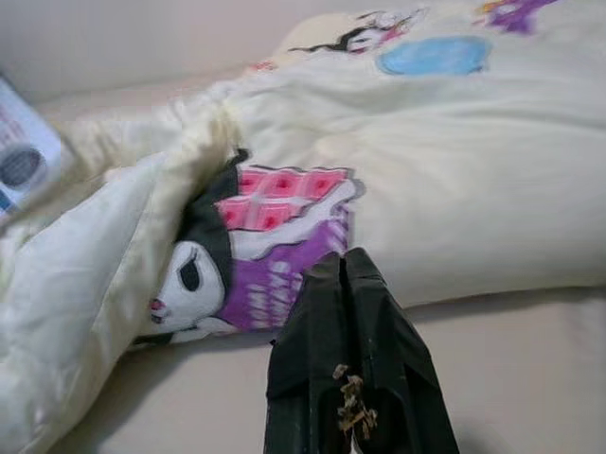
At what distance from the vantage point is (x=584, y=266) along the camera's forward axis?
223 mm

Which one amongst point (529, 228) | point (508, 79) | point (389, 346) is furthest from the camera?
point (508, 79)

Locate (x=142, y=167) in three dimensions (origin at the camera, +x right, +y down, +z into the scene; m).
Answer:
(-0.109, -0.036, 0.257)

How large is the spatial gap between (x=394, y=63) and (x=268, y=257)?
0.242 metres

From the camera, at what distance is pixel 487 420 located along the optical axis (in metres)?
0.204

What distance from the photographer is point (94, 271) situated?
224 millimetres

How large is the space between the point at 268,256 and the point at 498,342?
0.152m

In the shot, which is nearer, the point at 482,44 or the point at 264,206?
the point at 264,206

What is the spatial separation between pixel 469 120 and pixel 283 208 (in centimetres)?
16.5

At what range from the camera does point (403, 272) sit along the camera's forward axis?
0.236 metres

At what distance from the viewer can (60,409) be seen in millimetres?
209

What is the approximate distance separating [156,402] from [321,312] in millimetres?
224

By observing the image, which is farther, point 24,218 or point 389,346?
point 24,218

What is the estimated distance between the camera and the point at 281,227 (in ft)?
0.816

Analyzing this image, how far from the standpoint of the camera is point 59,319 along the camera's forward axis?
21.4 centimetres

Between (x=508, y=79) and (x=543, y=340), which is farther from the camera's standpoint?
(x=508, y=79)

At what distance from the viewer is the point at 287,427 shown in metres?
0.062

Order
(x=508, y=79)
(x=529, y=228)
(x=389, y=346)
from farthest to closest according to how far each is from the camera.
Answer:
(x=508, y=79), (x=529, y=228), (x=389, y=346)

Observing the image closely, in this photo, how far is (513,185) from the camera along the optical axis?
238 millimetres

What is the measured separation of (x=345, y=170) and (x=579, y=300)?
174 mm

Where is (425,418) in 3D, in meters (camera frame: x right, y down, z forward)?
(0.020, 0.033, 0.063)

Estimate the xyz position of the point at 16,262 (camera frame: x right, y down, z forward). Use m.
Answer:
(-0.162, 0.023, 0.215)

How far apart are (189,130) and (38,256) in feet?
0.468
